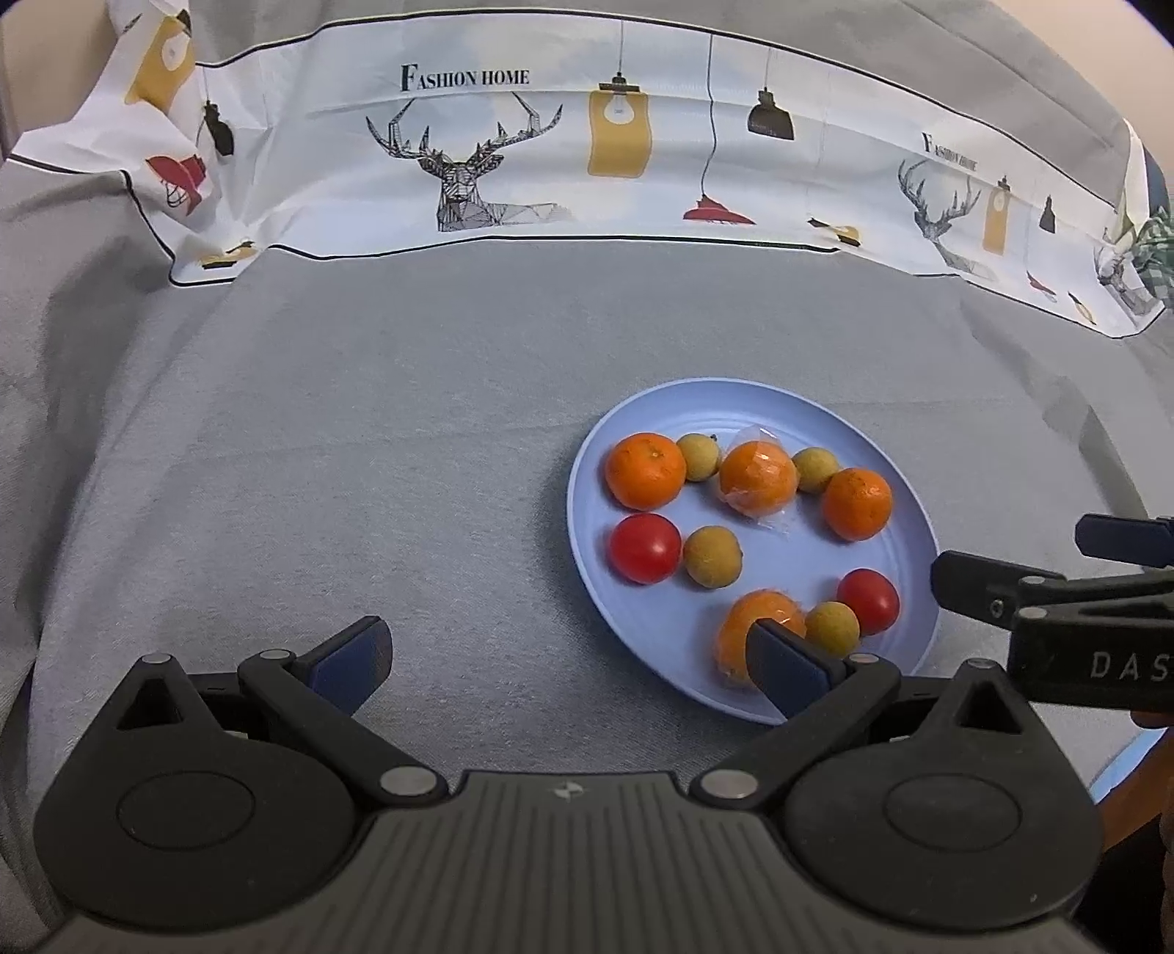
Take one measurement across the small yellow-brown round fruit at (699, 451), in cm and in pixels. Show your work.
Real span ≈ 2.5 cm
Endpoints: (694, 433), (707, 479)
Span in pixels = √((707 - 694)² + (479 - 433)²) = 48 px
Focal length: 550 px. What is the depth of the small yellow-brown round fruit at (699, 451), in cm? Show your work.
Depth = focal length · real span / span in pixels = 550 · 2.5 / 48 = 28.6 cm
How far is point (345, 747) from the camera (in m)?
0.07
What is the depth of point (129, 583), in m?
0.20
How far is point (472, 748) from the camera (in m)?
0.19
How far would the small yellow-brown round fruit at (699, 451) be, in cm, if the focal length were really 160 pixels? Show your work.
Depth = focal length · real span / span in pixels = 160 · 2.5 / 48 = 8.3 cm
